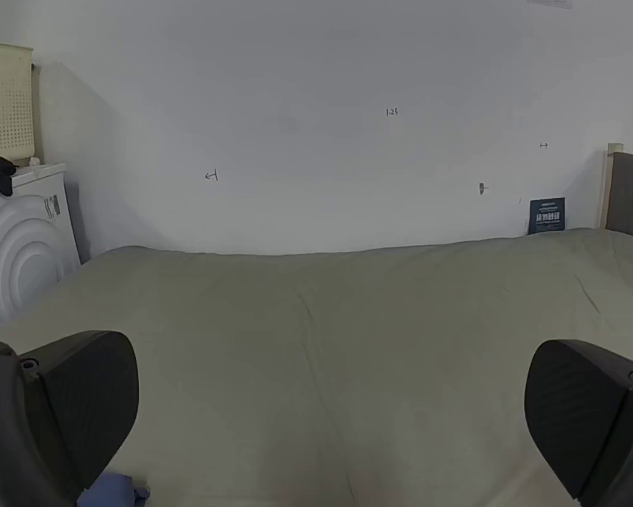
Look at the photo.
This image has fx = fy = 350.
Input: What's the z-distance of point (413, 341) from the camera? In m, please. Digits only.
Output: 0.691
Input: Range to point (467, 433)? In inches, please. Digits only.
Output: 18.2
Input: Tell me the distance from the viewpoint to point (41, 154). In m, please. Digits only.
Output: 1.170
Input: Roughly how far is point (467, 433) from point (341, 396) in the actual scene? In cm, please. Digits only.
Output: 21.4
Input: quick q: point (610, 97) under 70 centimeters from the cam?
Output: no
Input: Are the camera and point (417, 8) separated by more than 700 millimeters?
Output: yes
